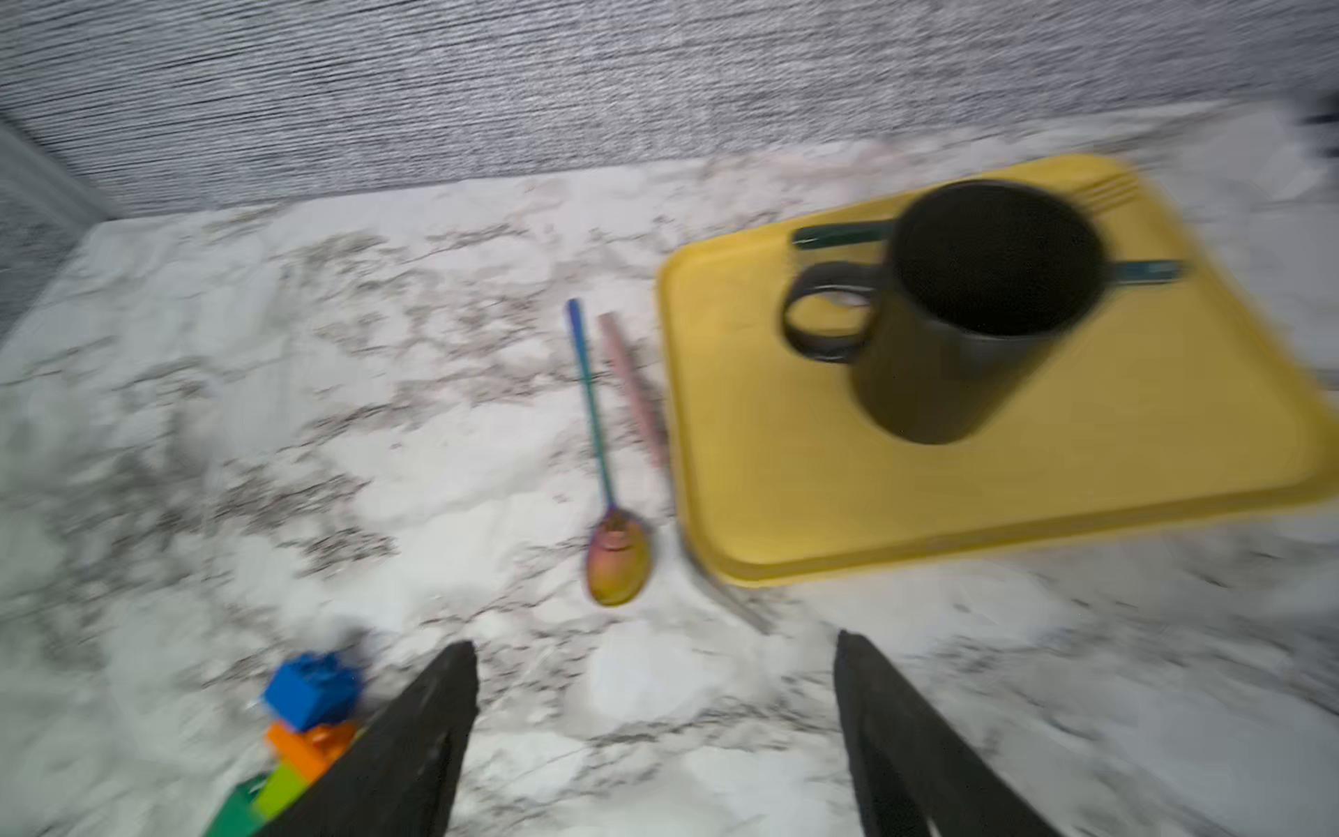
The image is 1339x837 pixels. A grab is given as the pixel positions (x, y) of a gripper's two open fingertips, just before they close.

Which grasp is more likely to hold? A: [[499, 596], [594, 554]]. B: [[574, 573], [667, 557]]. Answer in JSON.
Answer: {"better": "B", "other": "finger_hits_object"}

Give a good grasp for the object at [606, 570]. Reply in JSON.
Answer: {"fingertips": [[568, 572], [667, 539]]}

